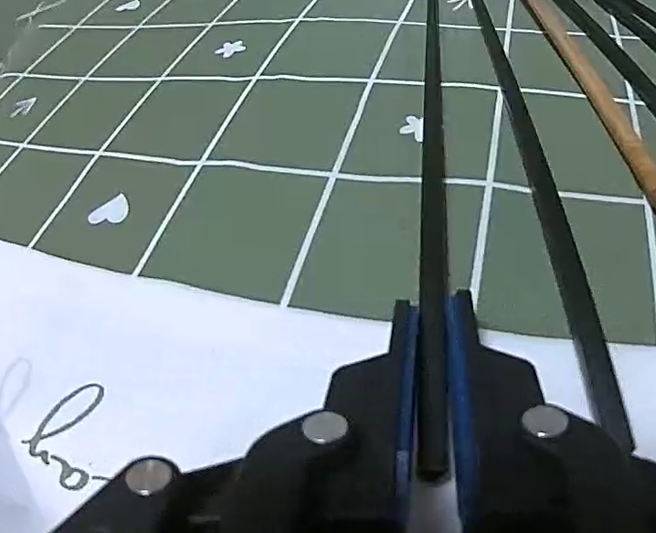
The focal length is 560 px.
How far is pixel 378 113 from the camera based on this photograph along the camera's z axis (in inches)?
7.35

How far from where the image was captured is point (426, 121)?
0.180m

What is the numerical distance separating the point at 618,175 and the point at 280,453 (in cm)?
13.2

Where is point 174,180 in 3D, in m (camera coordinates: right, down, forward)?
(-0.052, -0.027, 0.182)

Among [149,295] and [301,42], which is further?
[301,42]

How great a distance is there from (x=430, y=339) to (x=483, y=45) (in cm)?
13.8

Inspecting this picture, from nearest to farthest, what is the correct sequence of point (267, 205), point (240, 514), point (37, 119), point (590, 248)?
1. point (240, 514)
2. point (590, 248)
3. point (267, 205)
4. point (37, 119)

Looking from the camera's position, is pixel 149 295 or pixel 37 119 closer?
pixel 149 295

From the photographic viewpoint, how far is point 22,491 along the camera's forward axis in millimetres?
115

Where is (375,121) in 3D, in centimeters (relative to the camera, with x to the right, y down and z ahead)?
(1.5, -4.9, 18.5)

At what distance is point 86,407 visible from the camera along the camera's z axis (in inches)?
5.02

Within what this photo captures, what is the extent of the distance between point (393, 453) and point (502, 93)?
0.149 meters

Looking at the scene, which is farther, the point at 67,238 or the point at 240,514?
the point at 67,238

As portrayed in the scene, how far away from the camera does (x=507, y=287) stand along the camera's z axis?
0.135 m

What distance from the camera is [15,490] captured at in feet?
0.379

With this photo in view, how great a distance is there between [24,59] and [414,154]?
9.41 inches

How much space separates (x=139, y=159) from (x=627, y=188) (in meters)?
0.164

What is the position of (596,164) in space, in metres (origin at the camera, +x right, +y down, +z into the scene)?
(0.081, -0.030, 0.155)

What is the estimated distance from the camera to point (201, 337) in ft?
0.459

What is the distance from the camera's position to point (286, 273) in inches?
5.89

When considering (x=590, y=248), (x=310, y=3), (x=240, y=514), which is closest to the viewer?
(x=240, y=514)

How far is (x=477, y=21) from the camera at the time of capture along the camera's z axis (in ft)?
0.723

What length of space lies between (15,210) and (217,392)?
0.119 metres
